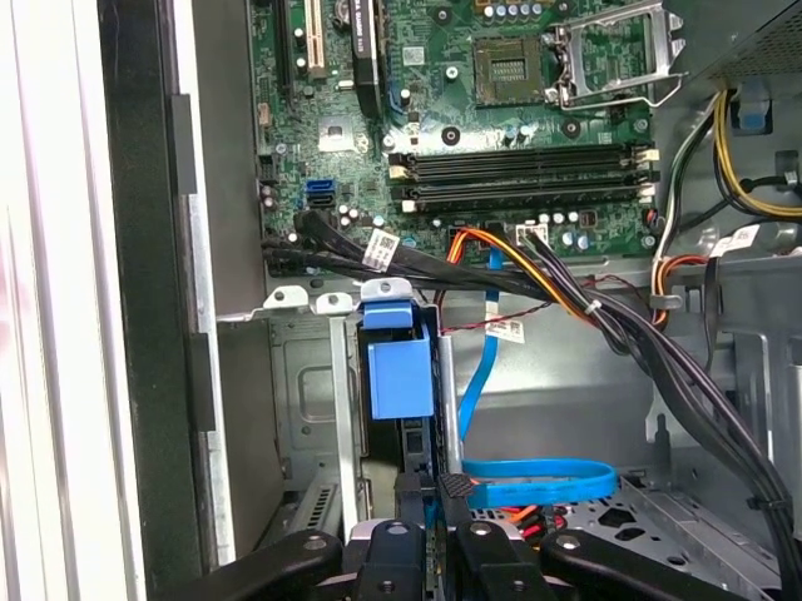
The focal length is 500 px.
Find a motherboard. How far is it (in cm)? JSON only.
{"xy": [414, 119], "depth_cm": 30.8}
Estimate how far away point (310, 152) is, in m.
0.308
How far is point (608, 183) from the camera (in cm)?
30.0
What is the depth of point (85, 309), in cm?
15.3
